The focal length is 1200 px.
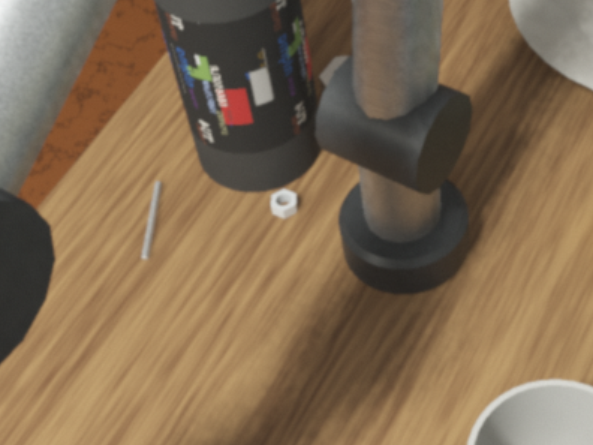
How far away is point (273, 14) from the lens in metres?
0.701

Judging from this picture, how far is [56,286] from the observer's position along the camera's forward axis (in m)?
0.785

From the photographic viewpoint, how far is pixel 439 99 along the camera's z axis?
2.111 ft

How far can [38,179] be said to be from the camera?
1765mm

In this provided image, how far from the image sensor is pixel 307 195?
805mm

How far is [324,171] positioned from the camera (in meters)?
0.816

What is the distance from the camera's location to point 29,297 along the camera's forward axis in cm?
36.6

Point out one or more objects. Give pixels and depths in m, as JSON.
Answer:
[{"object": "bottle", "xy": [235, 8], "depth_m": 0.684}]

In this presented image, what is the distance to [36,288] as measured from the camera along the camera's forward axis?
0.368 m
